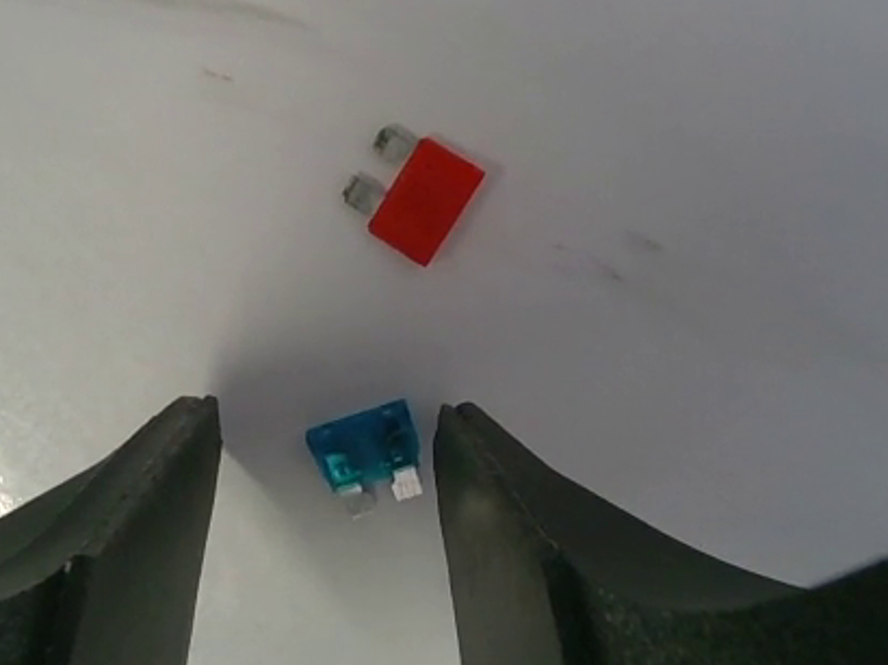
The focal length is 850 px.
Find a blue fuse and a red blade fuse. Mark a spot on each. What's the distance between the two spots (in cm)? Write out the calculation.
Blue fuse: pixel (362, 451), depth ≈ 15.4 cm
Red blade fuse: pixel (414, 213), depth ≈ 14.5 cm
Gap across the image ≈ 4.3 cm
Depth gap = 15.4 − 14.5 = 0.9 cm
Distance = √(gap across the image² + depth gap²) = √(4.3² + 0.9²) = 4.4 cm
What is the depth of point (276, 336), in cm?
15.2
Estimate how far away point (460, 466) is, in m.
0.119
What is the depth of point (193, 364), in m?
0.153
